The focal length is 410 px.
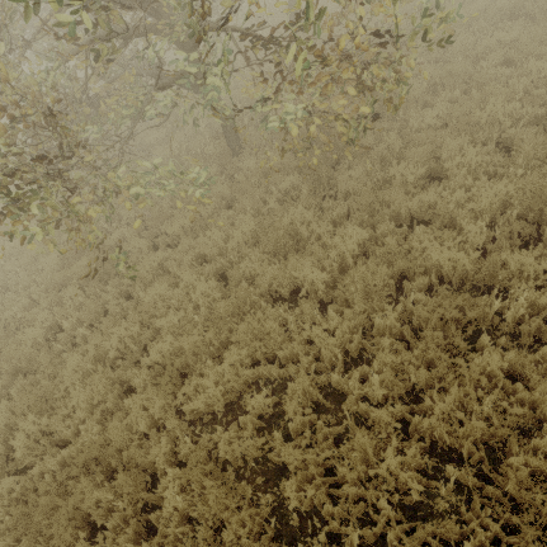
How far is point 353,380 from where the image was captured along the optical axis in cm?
491

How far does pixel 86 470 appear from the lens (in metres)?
5.38

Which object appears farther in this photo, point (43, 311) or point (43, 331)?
point (43, 311)

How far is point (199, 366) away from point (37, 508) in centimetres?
268

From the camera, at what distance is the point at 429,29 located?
217 inches

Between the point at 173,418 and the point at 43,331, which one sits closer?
the point at 173,418

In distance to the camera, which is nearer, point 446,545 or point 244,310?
point 446,545

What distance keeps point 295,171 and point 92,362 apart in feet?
16.9

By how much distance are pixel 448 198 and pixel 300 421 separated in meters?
3.98

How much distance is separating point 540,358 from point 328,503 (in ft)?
9.01

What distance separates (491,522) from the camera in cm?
355

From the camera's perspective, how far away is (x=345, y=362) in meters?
5.48

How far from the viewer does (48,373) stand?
6610mm

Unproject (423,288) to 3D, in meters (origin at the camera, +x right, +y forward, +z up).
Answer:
(2.04, 5.85, -0.24)

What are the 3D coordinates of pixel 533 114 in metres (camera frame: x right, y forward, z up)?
(4.35, 7.55, 2.64)

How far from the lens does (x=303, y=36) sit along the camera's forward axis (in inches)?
508

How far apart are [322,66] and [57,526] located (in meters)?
6.78

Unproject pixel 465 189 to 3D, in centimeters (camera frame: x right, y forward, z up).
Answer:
(296, 679, 128)

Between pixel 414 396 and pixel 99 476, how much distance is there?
13.3ft

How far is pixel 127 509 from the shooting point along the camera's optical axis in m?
4.37

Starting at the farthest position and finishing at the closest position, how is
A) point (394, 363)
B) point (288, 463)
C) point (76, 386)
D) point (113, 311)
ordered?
point (113, 311) > point (76, 386) > point (394, 363) > point (288, 463)

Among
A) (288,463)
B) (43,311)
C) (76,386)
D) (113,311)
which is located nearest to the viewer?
(288,463)

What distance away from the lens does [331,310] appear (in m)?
5.70
